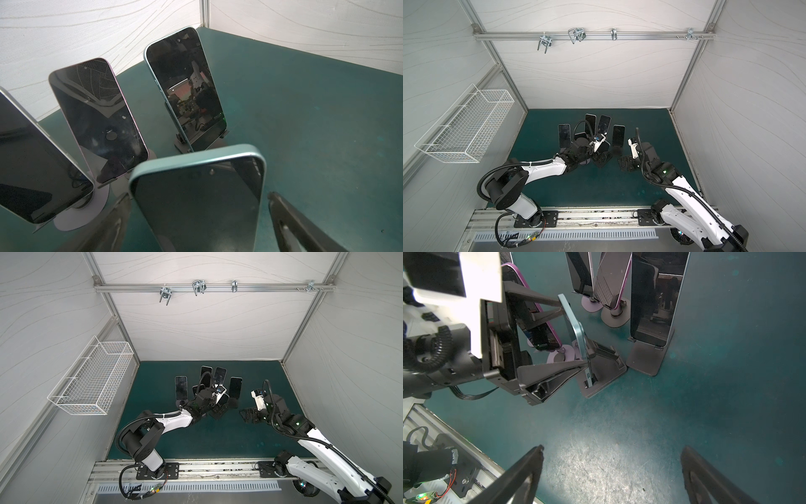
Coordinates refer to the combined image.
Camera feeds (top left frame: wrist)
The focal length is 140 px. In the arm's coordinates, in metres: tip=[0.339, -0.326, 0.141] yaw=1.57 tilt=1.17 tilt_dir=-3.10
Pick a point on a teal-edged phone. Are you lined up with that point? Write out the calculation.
Teal-edged phone: pixel (196, 196)
Where the gripper would land if lowered straight down: (197, 202)
Offset right in the picture ≈ 0.001 m
Offset up in the picture ≈ -0.002 m
Picture right, in the arm's axes = (cos(yaw), sin(yaw)) = (cos(1.57), sin(1.57)) = (0.001, 1.000)
Picture up, in the arm's axes = (-sin(yaw), cos(yaw)) = (-1.000, 0.001)
Move = offset right × picture right + offset up × picture up = 0.001 × (0.001, 1.000) + (-0.002) × (-1.000, 0.001) = (0.002, 0.001) m
Target = tip + move = (0.339, -0.326) + (0.002, 0.001) = (0.341, -0.325) m
Length of the move = √(0.002² + 0.001²) = 0.002 m
Lined up (within 0.02 m)? 0.002 < 0.02, so yes
